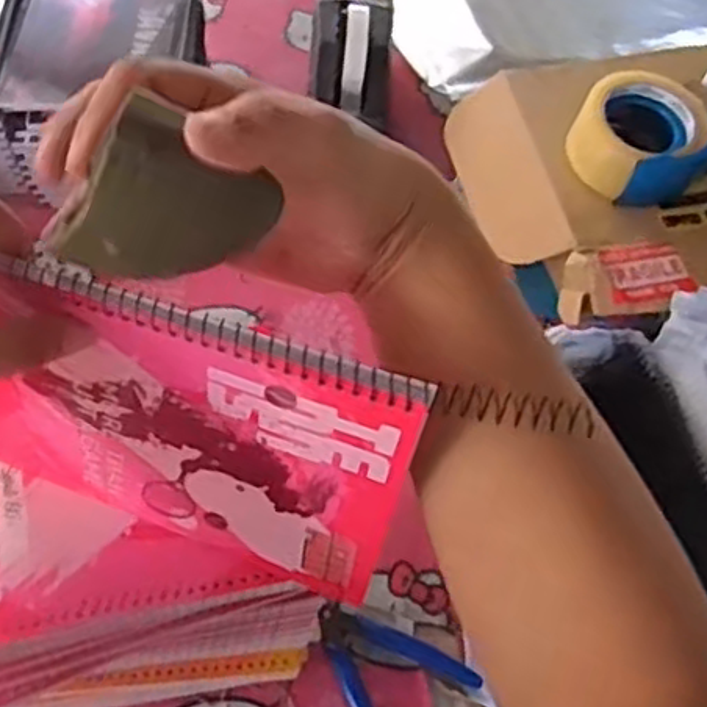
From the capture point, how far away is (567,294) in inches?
29.66

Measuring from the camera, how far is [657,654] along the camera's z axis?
12.36 inches

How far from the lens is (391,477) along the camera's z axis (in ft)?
1.155

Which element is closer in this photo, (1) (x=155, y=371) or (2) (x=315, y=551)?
(1) (x=155, y=371)

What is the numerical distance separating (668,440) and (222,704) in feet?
1.285

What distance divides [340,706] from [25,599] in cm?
26.7

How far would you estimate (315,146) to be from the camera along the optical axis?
0.290m

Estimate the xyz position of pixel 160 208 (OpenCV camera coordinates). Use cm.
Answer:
(-6.5, -4.8, 29.5)

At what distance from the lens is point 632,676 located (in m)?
0.315

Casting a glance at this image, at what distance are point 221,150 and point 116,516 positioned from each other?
0.751 ft

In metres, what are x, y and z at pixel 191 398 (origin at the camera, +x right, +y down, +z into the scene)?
(-0.065, 0.017, 0.354)

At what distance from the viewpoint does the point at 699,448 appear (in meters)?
0.709

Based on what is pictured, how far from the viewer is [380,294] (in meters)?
0.360

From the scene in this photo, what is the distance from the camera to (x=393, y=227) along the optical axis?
13.65 inches

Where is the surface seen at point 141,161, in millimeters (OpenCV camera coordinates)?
(-66, -59, 272)

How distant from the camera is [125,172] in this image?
0.896 feet

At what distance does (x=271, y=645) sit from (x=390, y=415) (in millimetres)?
219

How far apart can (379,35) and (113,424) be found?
0.578 metres
